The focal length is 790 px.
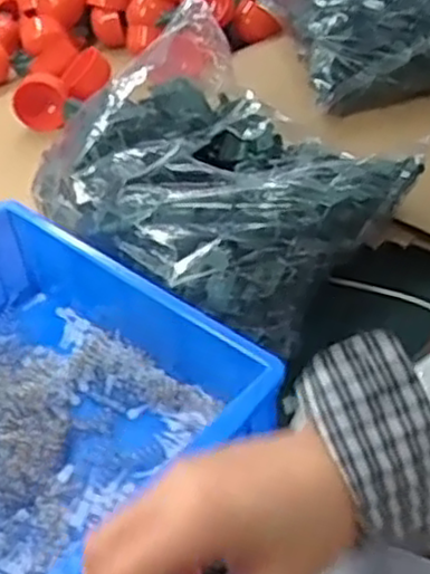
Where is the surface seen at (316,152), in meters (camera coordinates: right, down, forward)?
(0.087, -0.115, 0.673)

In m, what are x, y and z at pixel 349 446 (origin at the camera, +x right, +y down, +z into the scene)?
(0.055, 0.065, 0.331)

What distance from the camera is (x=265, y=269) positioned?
0.564 meters

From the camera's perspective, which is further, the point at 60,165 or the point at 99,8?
the point at 99,8

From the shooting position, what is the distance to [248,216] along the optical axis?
573 millimetres

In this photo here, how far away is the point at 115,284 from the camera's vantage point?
57.1 cm

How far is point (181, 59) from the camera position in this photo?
869 mm

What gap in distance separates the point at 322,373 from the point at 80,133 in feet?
1.344

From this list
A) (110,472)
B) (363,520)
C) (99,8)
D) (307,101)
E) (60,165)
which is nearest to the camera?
(363,520)

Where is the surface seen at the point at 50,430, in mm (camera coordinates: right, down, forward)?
(-111, 97, 546)

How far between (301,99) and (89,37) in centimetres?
38.9

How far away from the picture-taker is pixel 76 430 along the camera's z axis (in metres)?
0.548

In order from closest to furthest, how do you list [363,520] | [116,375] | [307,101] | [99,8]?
[363,520] → [116,375] → [307,101] → [99,8]

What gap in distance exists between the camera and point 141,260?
1.920 ft

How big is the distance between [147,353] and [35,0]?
647mm

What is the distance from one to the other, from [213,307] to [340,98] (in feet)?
1.109

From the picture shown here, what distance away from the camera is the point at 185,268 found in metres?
0.566

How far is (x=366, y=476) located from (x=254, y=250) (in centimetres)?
26.1

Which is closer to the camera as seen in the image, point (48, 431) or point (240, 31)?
point (48, 431)

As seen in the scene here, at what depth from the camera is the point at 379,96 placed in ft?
2.635

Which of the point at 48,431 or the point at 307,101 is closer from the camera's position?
the point at 48,431

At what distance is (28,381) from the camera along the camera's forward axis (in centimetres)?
57.6

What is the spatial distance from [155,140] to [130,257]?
132 mm
